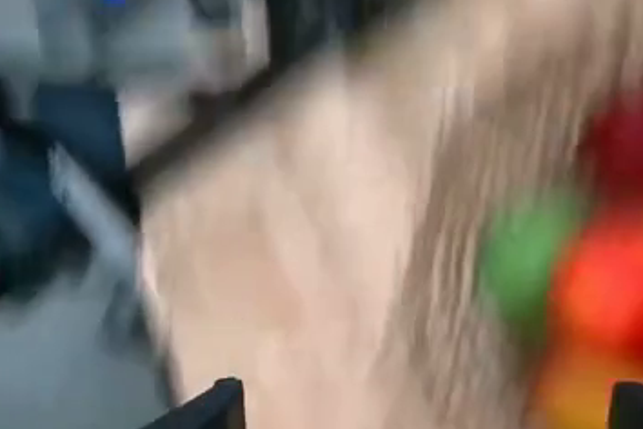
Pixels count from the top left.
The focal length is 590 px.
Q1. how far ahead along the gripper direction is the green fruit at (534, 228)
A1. 28.4 cm

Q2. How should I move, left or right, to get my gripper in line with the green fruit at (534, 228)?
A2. Right

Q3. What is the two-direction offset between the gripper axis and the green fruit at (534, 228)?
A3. Right by 8.9 cm, down by 3.6 cm

